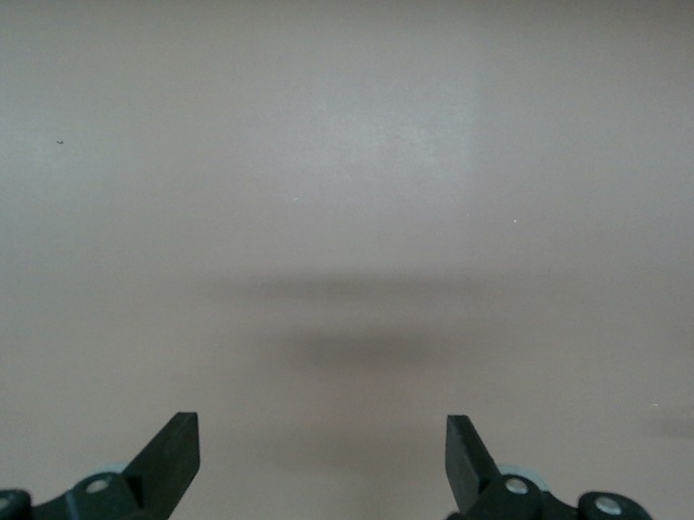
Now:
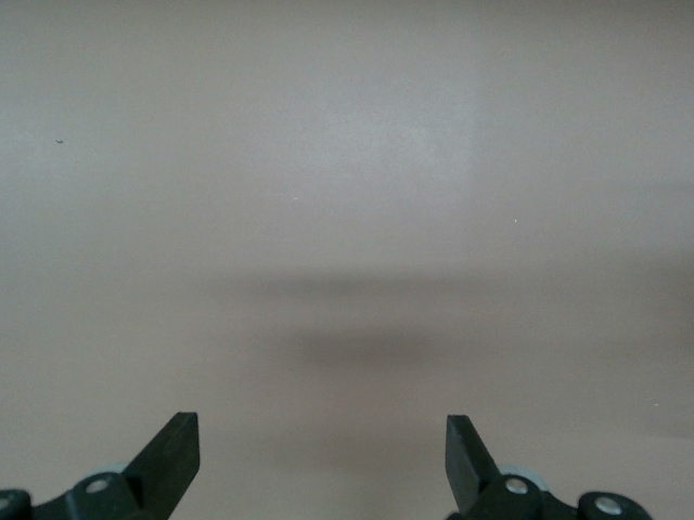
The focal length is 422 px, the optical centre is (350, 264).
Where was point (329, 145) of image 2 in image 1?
[329, 146]
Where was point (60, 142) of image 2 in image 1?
[60, 143]
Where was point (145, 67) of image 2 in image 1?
[146, 68]
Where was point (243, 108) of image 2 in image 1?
[243, 109]
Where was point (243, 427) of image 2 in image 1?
[243, 427]
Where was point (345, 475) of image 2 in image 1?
[345, 475]
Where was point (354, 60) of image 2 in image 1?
[353, 60]
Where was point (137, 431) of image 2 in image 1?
[137, 431]
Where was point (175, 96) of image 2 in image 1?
[175, 97]
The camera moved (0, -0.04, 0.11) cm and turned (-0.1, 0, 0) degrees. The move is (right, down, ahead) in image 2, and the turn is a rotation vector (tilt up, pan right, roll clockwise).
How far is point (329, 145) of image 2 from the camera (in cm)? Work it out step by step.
In image 1: (329, 146)
Lens distortion: small
Corrected for the turn = (329, 146) rotated by (0.1, 0, 0) degrees = (329, 145)
Disparity in x = 329 − 329 = 0 px, too small to triangulate
Depth by eye ≈ 52.3 cm
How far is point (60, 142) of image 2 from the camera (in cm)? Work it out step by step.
In image 1: (60, 143)
Lens distortion: small
Corrected for the turn = (60, 143) rotated by (0.1, 0, 0) degrees = (60, 142)
Disparity in x = 60 − 60 = 0 px, too small to triangulate
Depth by eye ≈ 54.1 cm
